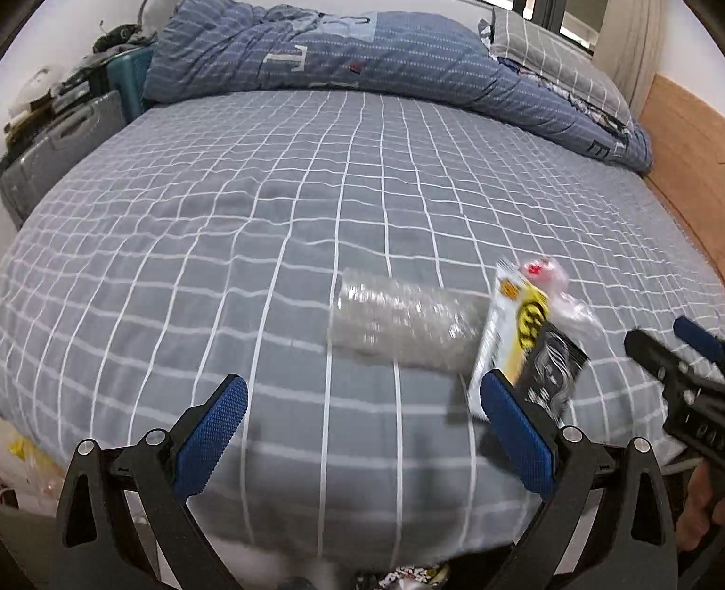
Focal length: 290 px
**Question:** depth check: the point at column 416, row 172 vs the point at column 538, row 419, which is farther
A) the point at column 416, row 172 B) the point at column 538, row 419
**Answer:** A

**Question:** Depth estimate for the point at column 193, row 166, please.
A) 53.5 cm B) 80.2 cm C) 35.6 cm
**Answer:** C

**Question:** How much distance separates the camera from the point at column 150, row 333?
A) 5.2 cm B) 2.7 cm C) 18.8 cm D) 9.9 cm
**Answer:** C

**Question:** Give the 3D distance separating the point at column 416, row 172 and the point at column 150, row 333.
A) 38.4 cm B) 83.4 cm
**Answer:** A

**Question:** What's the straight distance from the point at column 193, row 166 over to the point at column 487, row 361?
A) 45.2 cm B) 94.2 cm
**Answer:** A

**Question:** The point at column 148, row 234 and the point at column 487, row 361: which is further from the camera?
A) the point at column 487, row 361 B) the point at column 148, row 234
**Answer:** B

